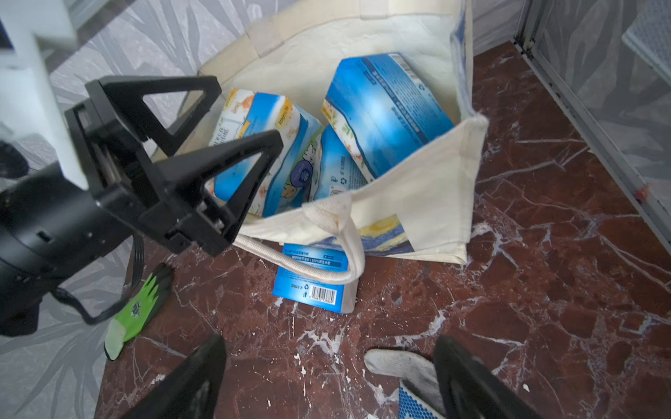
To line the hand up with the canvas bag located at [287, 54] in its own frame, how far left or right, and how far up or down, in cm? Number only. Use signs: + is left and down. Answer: 6.0, -12.3
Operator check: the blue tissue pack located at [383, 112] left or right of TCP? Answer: right
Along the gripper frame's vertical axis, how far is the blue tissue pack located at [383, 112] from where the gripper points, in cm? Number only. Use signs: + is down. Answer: -6.6
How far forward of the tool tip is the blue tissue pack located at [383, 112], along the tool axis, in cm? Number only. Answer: 17.6
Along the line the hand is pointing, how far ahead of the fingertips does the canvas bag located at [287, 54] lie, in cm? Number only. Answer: 32.7
